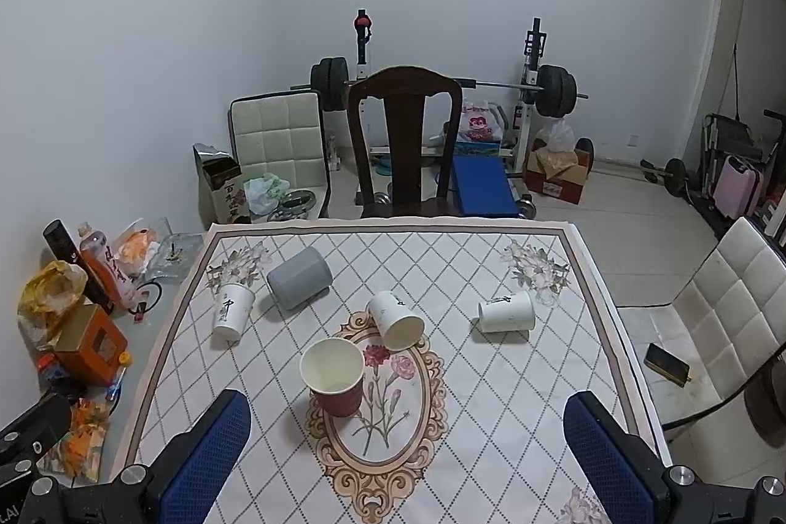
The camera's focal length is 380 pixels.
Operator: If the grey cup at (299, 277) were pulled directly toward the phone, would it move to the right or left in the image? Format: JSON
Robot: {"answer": "right"}
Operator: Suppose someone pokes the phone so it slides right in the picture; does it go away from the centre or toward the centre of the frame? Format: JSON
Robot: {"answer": "away from the centre"}
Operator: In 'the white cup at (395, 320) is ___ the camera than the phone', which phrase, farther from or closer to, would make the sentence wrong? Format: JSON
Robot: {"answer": "farther from"}
